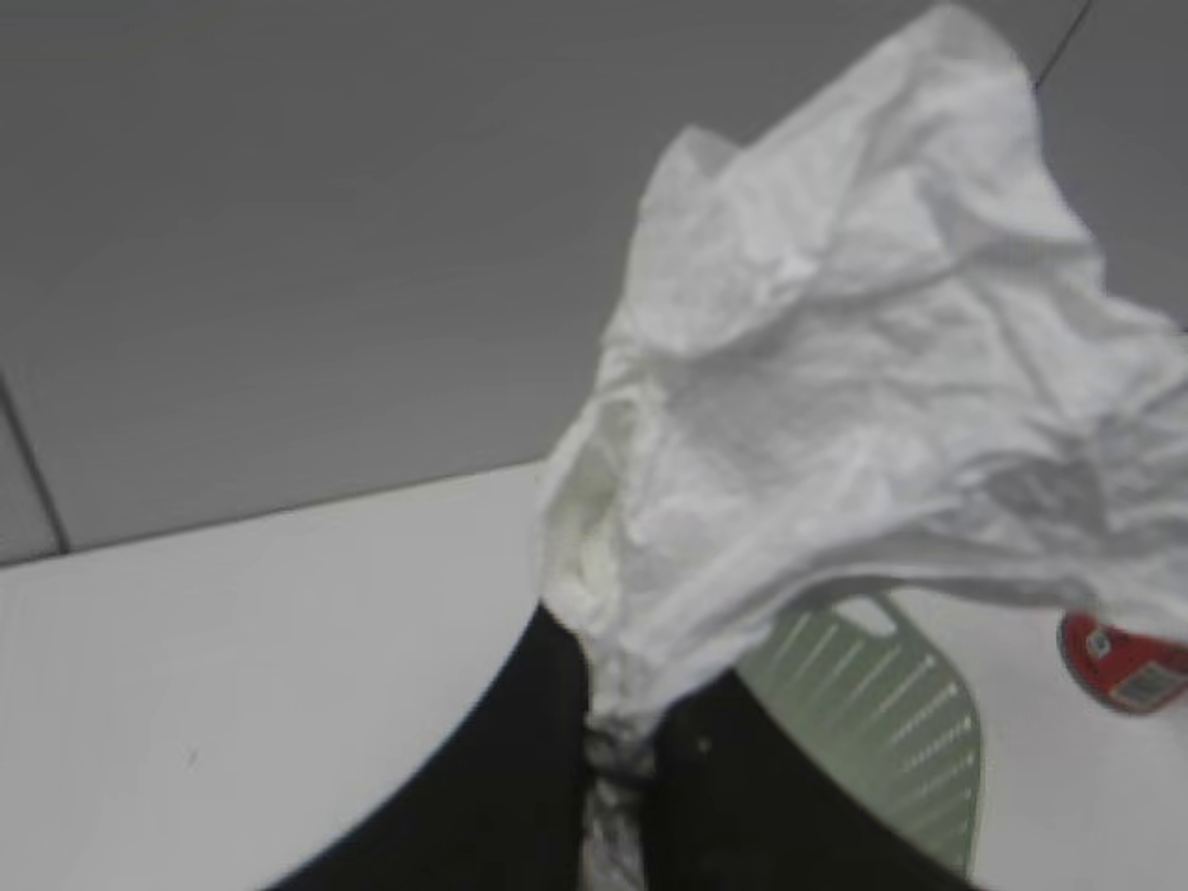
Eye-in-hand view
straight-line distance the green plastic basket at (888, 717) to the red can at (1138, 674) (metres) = 0.14
